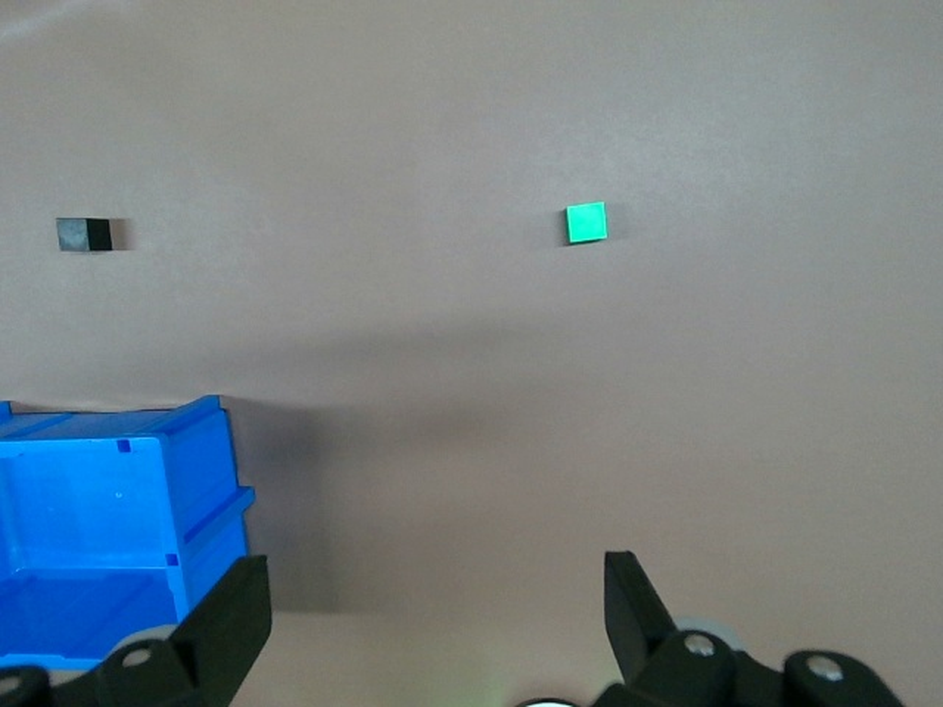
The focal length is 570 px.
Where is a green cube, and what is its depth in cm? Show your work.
Location: (584, 217)
Endpoints: (567, 225), (606, 220)
Size in the image = √((606 − 567)² + (225 − 220)²) = 39 px
Physical size ≈ 3.8 cm
Depth = focal length × physical size / size in the image = 570 × 3.8 / 39 = 55.5 cm
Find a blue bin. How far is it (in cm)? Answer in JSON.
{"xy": [123, 504], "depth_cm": 70.2}
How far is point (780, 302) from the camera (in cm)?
57.4
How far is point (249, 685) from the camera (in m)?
0.751
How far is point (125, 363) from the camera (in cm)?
67.6
